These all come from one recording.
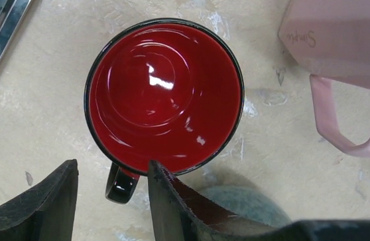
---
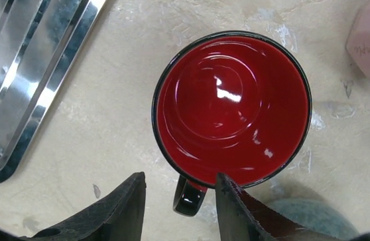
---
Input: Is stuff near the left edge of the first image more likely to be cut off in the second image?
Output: no
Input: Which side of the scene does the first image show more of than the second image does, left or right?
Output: right
